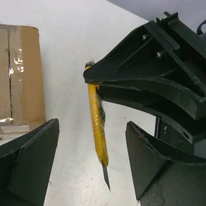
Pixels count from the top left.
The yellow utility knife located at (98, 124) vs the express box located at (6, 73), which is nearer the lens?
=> the yellow utility knife
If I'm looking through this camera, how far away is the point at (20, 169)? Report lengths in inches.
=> around 3.0 in
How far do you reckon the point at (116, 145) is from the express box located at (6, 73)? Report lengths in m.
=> around 0.323 m
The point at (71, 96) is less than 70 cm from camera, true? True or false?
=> true
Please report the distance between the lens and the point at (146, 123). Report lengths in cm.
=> around 52.7 cm
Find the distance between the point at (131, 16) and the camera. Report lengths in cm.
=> around 64.9 cm
